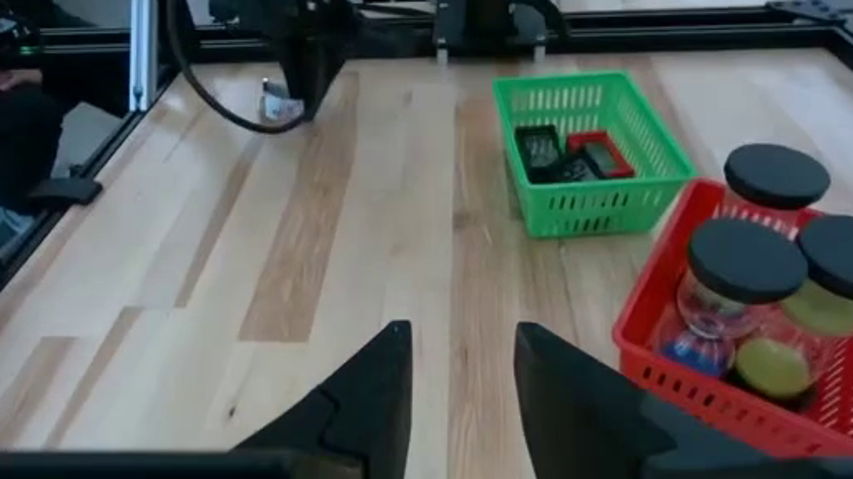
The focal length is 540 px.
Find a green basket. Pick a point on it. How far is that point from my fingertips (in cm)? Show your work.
Where the fingertips would meet: at (465, 344), depth ~ 10.9 cm
Green basket: at (591, 100), depth ~ 45.9 cm
Ahead = object depth - fingertip depth = 45.9 - 10.9 = 35.0 cm
Right of the fingertips ~ 14.1 cm
Down from the fingertips ~ -14.8 cm
Total distance = sqrt(ahead**2 + right**2 + down**2) = sqrt(35.0**2 + 14.1**2 + (-14.8)**2) = 40.5 cm
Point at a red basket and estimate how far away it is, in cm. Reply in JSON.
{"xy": [762, 421], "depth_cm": 23.8}
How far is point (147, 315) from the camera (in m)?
0.359
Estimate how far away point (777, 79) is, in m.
0.541
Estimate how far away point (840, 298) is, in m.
0.231
